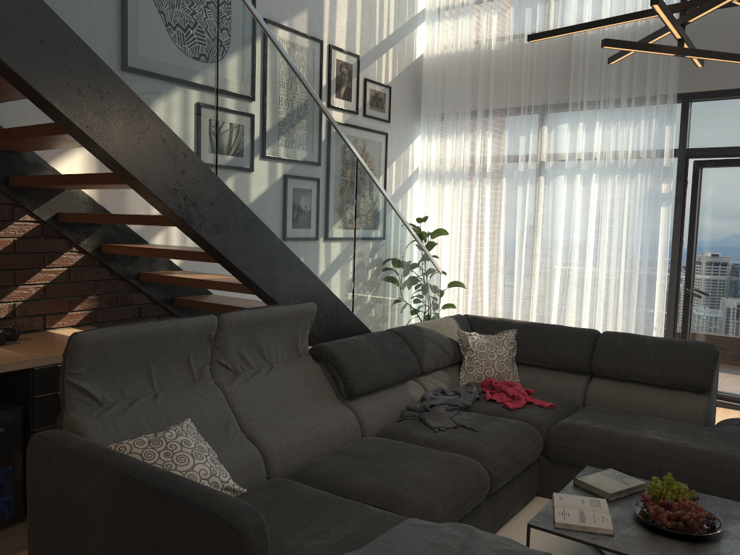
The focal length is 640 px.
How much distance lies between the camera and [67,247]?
353 centimetres

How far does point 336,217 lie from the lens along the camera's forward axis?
141 inches

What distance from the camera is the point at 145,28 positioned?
8.26ft

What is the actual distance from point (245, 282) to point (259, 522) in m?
1.61

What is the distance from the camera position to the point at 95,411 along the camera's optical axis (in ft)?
7.42

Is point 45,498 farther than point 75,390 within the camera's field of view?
No

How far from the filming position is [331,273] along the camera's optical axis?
3583 millimetres

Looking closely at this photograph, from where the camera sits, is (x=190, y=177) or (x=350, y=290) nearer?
(x=190, y=177)

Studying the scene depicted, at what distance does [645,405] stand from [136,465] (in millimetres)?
2799

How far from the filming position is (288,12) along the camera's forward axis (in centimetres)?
479

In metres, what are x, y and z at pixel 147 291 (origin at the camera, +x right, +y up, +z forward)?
(-1.37, -0.09, 3.96)

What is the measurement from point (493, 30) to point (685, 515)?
4.69 m

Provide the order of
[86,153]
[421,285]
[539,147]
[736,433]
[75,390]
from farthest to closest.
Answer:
[539,147] > [421,285] > [86,153] > [736,433] > [75,390]

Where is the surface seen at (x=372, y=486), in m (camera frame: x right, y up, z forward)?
(0.01, -0.78, 2.38)

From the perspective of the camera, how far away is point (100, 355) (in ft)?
7.45

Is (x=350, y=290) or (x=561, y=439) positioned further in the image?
(x=350, y=290)

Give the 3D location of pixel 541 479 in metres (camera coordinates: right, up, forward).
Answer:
(0.88, -1.03, 3.27)

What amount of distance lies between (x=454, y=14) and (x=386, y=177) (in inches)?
66.2

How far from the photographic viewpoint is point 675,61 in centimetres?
497

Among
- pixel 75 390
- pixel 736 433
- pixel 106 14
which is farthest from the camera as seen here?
pixel 736 433

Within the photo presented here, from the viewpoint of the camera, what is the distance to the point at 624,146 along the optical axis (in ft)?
17.2

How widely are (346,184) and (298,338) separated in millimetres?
984

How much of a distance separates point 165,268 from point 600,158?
11.7ft
